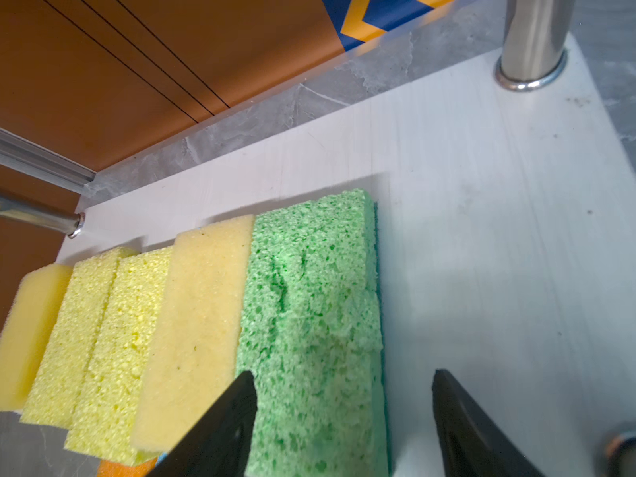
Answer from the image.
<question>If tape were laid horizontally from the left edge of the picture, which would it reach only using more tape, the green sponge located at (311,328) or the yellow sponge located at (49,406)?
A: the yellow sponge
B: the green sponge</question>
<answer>B: the green sponge</answer>
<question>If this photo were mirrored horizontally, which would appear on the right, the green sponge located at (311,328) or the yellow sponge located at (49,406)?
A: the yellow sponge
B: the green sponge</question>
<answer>A: the yellow sponge</answer>
